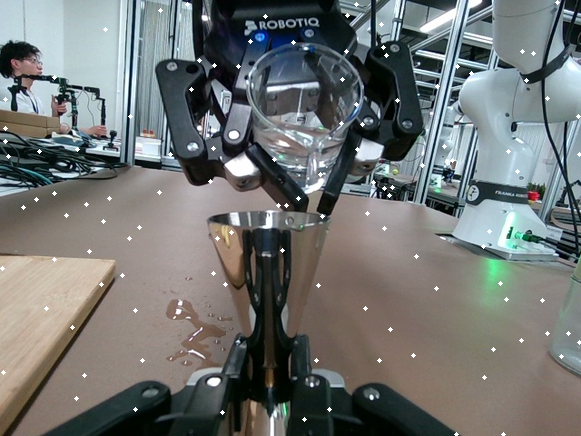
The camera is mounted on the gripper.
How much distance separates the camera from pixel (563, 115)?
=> It's 62.1 centimetres away.
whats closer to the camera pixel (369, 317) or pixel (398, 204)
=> Pixel (369, 317) sits closer.
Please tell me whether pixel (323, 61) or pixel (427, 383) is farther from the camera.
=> My answer is pixel (427, 383).
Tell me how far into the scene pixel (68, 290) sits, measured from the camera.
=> 29.8 centimetres, roughly.
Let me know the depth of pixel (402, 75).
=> That's 21.6 centimetres.
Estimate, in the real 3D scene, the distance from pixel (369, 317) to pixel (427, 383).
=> Estimated: 10.6 centimetres.
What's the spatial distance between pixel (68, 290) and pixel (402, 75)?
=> Roughly 31.0 centimetres.
